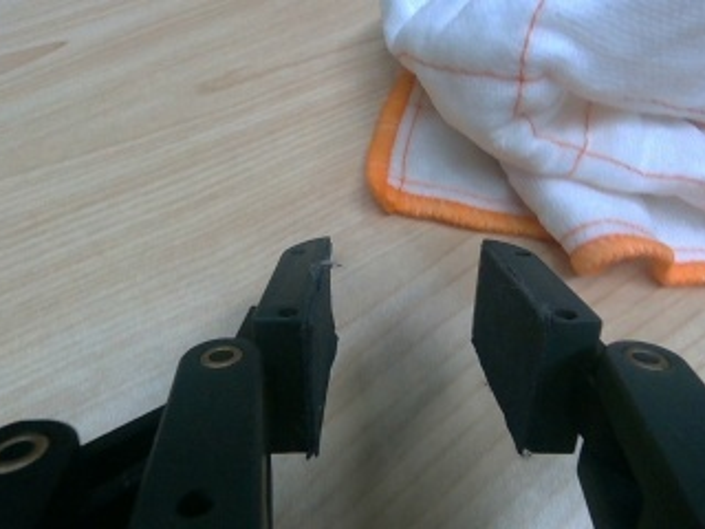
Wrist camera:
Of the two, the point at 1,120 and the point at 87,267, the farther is the point at 1,120.
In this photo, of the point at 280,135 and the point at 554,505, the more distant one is the point at 280,135.
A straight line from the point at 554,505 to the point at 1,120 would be 0.21m long.
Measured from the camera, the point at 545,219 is 0.13m away.
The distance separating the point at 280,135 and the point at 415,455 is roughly 0.11m.
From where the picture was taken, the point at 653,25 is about 0.10m away.
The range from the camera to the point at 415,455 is 0.11m.
